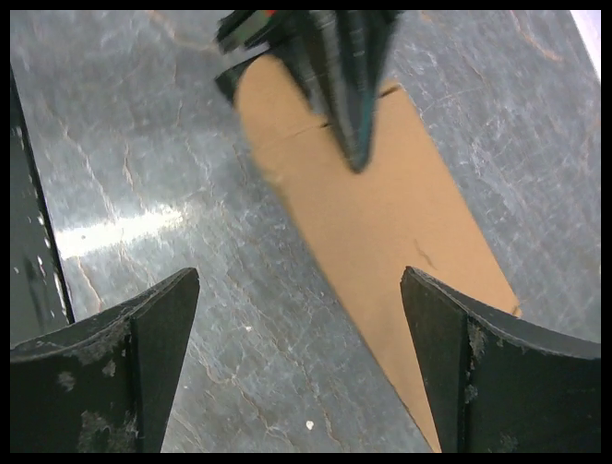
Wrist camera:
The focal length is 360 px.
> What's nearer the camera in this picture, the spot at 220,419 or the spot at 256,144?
That's the spot at 256,144.
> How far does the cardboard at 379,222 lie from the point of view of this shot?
Maybe 19.9 cm.
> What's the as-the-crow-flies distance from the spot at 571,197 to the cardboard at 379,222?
About 39.5 cm.
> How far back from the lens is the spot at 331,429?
The depth is 31.4 cm.
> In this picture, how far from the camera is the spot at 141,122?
31.7 cm from the camera.
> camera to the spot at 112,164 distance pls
It's 30.3 cm away.
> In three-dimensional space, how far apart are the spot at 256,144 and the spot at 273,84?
Around 3.1 cm, point to point.
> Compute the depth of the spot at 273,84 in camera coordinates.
16.7 cm or so.
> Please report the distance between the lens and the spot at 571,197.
Depth: 45.4 cm.
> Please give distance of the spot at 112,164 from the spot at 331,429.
It's about 29.6 cm.
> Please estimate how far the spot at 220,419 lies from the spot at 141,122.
About 26.1 cm apart.
